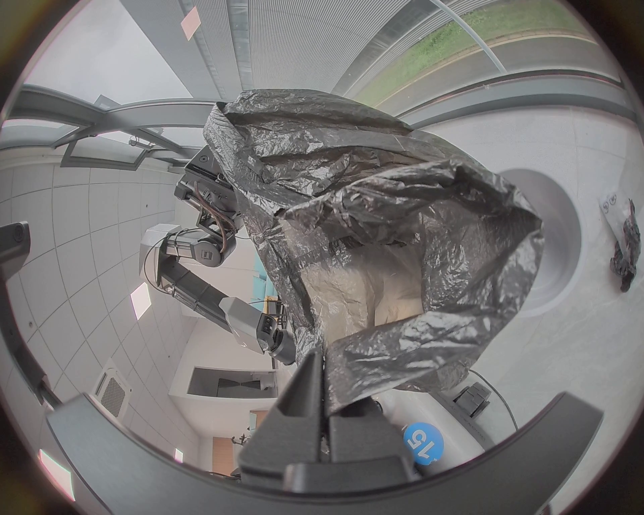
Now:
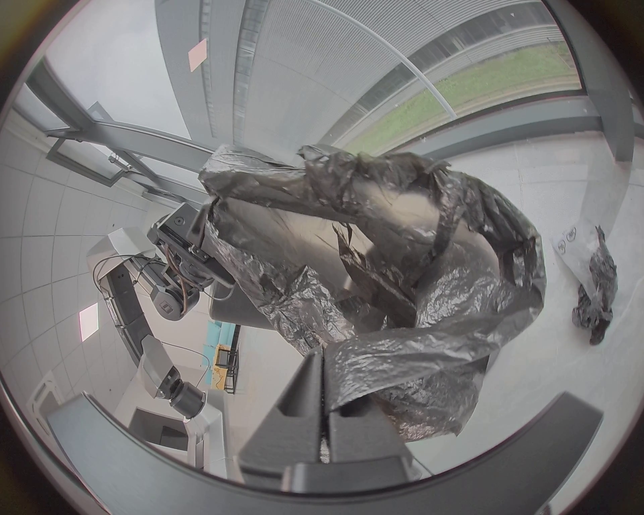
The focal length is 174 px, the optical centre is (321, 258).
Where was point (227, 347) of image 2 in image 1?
[275, 298]
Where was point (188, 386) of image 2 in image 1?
[287, 334]
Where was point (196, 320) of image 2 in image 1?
[241, 277]
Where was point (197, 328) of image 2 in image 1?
[244, 284]
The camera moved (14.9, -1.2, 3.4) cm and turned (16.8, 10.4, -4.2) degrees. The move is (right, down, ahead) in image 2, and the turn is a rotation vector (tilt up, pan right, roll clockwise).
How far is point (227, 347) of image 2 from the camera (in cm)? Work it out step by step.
Same point in image 1: (275, 298)
Lens distortion: too large to triangulate
Depth by eye ≈ 305.2 cm
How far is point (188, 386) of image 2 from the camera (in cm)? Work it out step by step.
Same point in image 1: (287, 334)
Lens distortion: too large to triangulate
Depth by eye ≈ 31.0 cm
